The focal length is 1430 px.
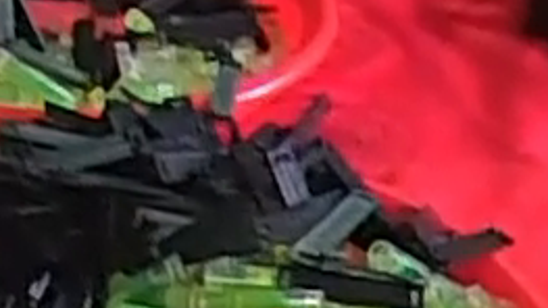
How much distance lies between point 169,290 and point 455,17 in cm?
35.7

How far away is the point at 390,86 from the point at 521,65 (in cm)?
7.1

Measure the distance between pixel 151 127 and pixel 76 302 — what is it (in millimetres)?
89

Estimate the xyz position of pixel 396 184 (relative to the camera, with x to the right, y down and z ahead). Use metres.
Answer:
(0.052, 0.013, 0.612)

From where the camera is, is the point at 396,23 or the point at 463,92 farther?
the point at 396,23

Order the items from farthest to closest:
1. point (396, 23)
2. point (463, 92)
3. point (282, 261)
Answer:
point (396, 23), point (463, 92), point (282, 261)

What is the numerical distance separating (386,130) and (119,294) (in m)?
0.232

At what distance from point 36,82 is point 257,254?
0.524 ft

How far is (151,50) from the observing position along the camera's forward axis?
60.7 cm

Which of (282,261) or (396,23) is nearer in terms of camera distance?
(282,261)

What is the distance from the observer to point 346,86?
657mm

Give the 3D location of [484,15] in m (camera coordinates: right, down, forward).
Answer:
(0.110, -0.072, 0.763)

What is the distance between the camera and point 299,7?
684 mm

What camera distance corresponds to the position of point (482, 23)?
2.458ft

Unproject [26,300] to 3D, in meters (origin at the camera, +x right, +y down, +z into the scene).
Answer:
(-0.073, 0.043, 0.414)

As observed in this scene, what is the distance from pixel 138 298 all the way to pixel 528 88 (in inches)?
11.68

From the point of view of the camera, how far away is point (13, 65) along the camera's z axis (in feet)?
1.870

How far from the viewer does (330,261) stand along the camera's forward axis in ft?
1.466

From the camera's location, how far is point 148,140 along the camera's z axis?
0.476 meters

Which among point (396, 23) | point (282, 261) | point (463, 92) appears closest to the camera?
point (282, 261)

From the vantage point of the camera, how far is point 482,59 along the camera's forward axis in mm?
695

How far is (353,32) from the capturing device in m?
0.709
